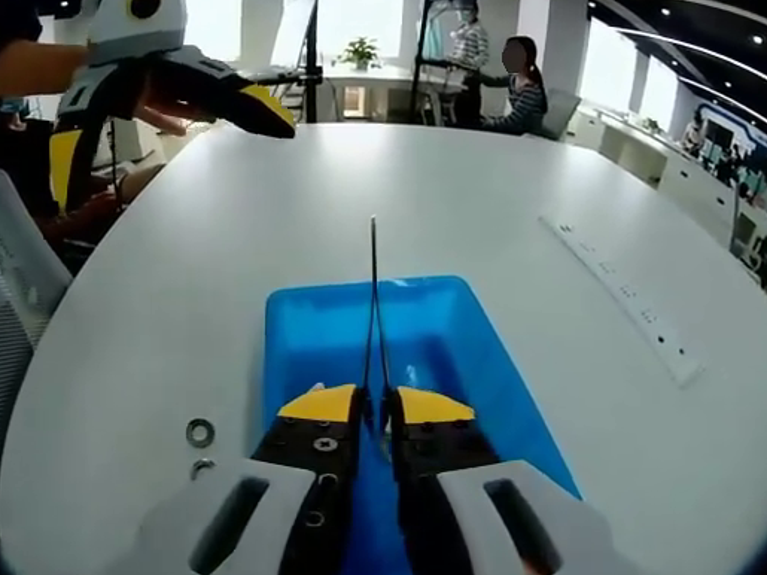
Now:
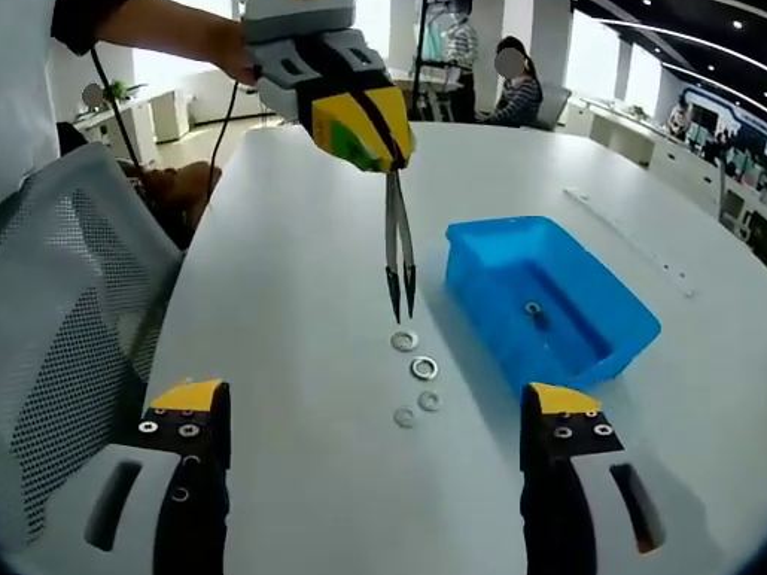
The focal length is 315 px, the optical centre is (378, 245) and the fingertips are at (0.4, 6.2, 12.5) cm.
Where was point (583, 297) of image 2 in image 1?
[483, 399]
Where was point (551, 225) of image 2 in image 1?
[466, 292]
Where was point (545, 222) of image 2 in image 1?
[459, 287]
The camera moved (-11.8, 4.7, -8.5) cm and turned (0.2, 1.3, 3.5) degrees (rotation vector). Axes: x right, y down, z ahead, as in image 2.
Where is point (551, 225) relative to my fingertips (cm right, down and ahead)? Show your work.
Match in image 1: (466, 292)
Lens distortion: too large to triangulate
Depth by eye ≈ 27.6 cm
Right of the camera ≈ 17.0 cm
Down from the camera ≈ -2.0 cm
Offset = (right, down, depth) - fingertips = (17.0, -2.0, 27.6) - (0.4, 6.2, 12.5) = (16.6, -8.2, 15.1) cm
Would closing now pinch that exact spot? no
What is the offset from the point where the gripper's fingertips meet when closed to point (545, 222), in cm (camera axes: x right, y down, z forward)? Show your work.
Match in image 1: (459, 287)
Lens distortion: too large to triangulate
Depth by eye ≈ 28.1 cm
Right of the camera ≈ 16.6 cm
Down from the camera ≈ -2.3 cm
Offset = (right, down, depth) - fingertips = (16.6, -2.3, 28.1) - (0.4, 6.2, 12.5) = (16.2, -8.5, 15.6) cm
Would closing now pinch that exact spot? no
